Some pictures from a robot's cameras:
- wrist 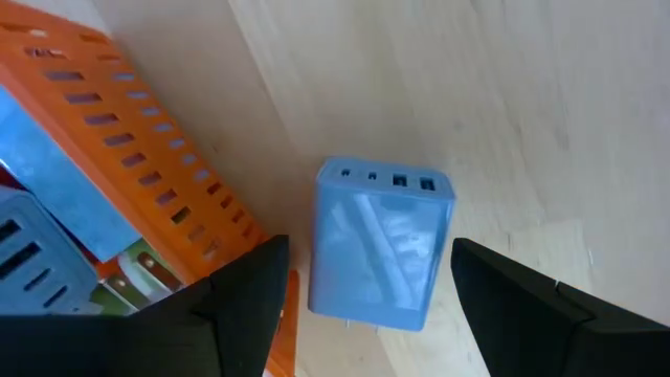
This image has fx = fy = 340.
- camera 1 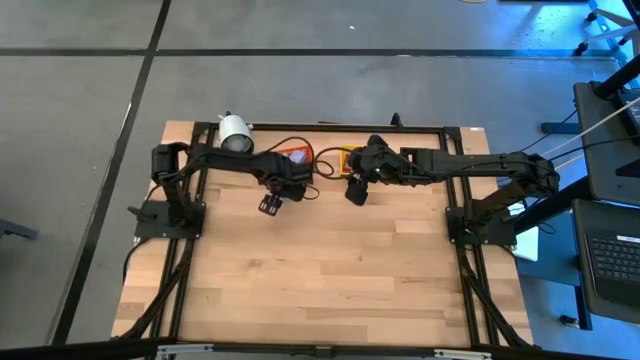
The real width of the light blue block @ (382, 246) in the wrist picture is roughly 44 millimetres.
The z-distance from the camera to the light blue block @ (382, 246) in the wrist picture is 114 millimetres.
